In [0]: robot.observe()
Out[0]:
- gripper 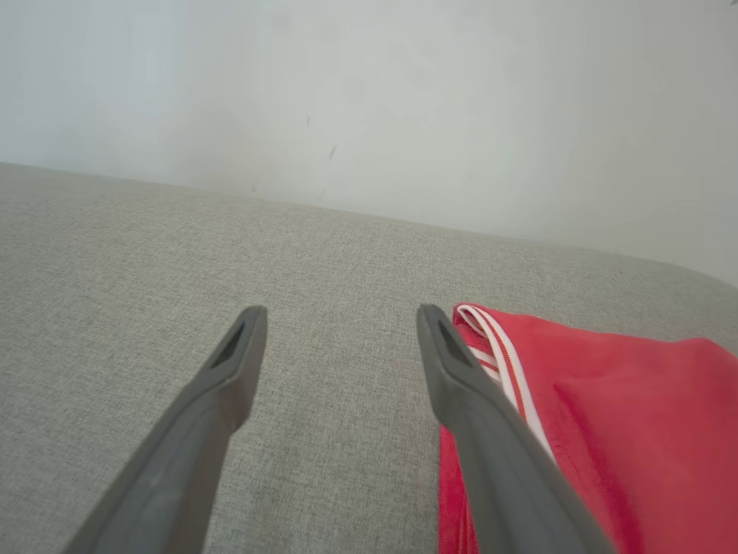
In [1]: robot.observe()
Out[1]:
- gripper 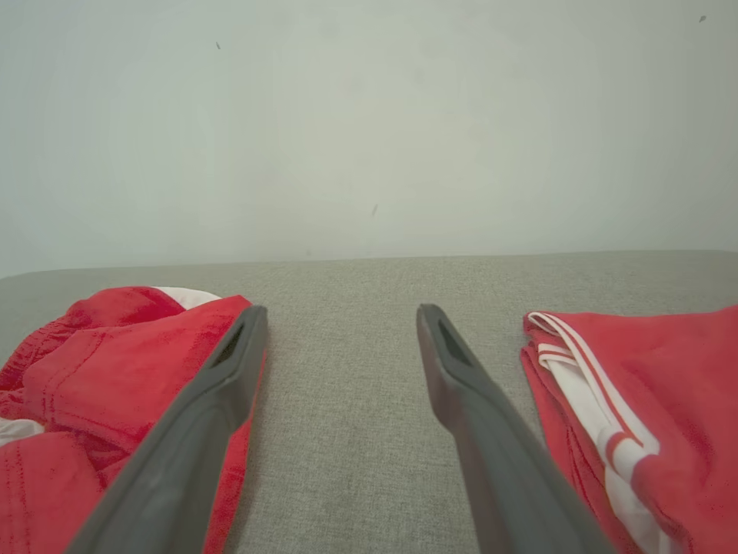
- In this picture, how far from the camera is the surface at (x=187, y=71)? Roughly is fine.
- 0.49 metres
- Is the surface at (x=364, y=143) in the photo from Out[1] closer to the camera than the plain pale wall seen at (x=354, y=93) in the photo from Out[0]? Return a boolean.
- false
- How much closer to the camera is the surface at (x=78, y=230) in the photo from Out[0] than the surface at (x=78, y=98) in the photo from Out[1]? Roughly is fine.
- 0.27 metres
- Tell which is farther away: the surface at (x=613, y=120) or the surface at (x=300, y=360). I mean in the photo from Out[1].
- the surface at (x=613, y=120)
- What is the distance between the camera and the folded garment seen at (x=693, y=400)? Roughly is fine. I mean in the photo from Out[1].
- 0.17 metres
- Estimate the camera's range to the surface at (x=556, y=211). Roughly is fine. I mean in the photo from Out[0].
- 0.47 metres
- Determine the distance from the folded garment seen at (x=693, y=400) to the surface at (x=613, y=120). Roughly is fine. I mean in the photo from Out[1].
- 0.39 metres
